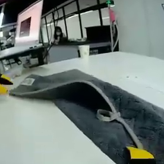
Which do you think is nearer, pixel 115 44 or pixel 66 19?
pixel 115 44

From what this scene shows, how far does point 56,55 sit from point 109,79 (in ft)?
8.804

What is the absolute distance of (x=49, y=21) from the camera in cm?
574.8

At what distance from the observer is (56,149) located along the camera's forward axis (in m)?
0.167

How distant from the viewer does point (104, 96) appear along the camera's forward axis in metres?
0.227

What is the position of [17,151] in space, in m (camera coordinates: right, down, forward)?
(-0.095, 0.109, 0.155)

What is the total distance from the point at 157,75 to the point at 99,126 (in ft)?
1.362

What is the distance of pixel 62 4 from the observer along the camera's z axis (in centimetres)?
472.7

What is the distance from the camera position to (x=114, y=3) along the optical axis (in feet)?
7.908

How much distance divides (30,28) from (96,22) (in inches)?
148.71

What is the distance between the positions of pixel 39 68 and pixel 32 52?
0.130 metres

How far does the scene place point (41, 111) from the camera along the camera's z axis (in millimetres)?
267

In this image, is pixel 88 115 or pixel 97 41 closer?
pixel 88 115

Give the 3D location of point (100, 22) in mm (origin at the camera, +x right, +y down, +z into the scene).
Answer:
(676, -1915, 3754)

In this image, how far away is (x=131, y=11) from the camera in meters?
2.257

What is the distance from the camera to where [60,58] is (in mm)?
2853

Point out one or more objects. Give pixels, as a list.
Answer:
- towel [163,133]
